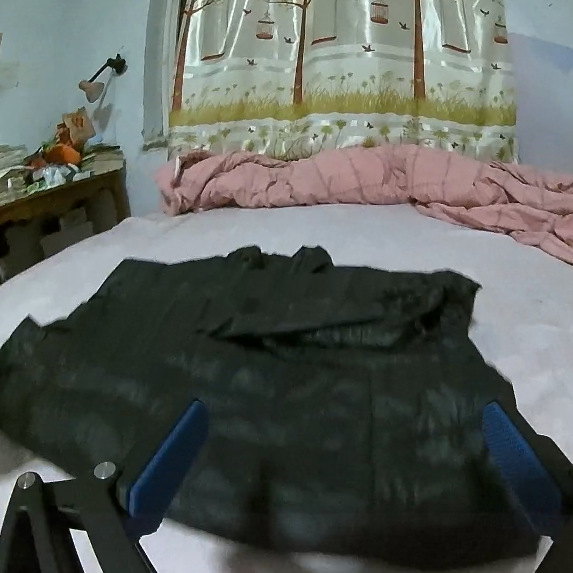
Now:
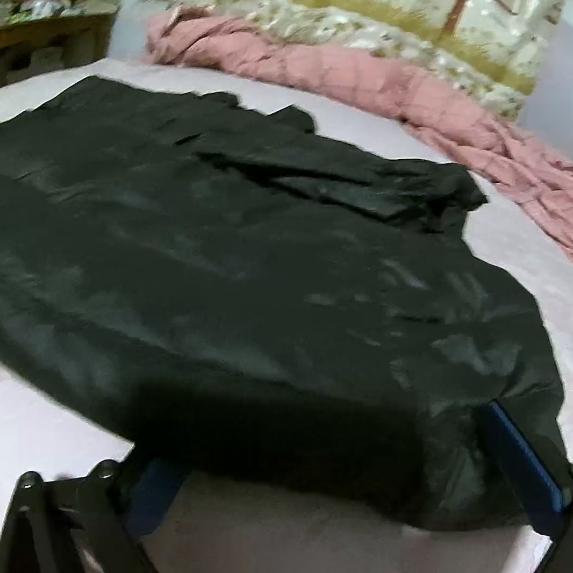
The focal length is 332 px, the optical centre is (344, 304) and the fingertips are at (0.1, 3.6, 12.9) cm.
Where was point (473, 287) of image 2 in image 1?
[448, 396]
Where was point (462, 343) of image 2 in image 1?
[440, 447]
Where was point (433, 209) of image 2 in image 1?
[426, 323]
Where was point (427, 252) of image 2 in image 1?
[415, 375]
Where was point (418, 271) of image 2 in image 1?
[405, 398]
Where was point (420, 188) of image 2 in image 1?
[411, 311]
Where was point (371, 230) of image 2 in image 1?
[372, 372]
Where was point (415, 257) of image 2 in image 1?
[405, 384]
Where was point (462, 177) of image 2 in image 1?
[446, 284]
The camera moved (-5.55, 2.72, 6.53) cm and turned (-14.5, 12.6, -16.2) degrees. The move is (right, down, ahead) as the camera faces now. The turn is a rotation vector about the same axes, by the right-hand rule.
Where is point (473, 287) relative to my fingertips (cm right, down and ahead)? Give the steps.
Same point in image 1: (448, 396)
Lens distortion: small
Corrected for the turn = (448, 396) rotated by (14.5, -12.6, 16.2) degrees = (354, 322)
Disparity in x = 354 - 473 = -119 px
Pixels from centre = 354 - 344 = 10 px
Depth = (focal length * move right - pixels from centre * move ahead) / disparity = (332 * (-5.55) - 10 * 6.53) / (-119) = (-1842.6 - 65.3) / (-119) = -1907.9 / (-119) = 16.0 cm
Right of the camera ~ 6.6 cm
Down from the camera ~ -0.9 cm
Offset = (right, down, depth) - fingertips = (6.6, -0.9, 16.0) - (0.1, 3.6, 12.9) = (6.5, -4.5, 3.1) cm
Would the fingertips close on that exact spot? no
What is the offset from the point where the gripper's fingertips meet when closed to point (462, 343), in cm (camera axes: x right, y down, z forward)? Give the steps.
Same point in image 1: (440, 447)
Lens distortion: noticeable, but triangulation still works here
Corrected for the turn = (440, 447) rotated by (14.5, -12.6, 16.2) degrees = (333, 363)
Disparity in x = 333 - 462 = -129 px
Pixels from centre = 333 - 344 = -11 px
Depth = (focal length * move right - pixels from centre * move ahead) / disparity = (332 * (-5.55) - (-11) * 6.53) / (-129) = (-1842.6 - (-71.83)) / (-129) = -1770.77 / (-129) = 13.7 cm
Right of the camera ~ 5.1 cm
Down from the camera ~ 1.7 cm
Offset = (right, down, depth) - fingertips = (5.1, 1.7, 13.7) - (0.1, 3.6, 12.9) = (5.0, -1.9, 0.8) cm
Would the fingertips close on that exact spot? maybe
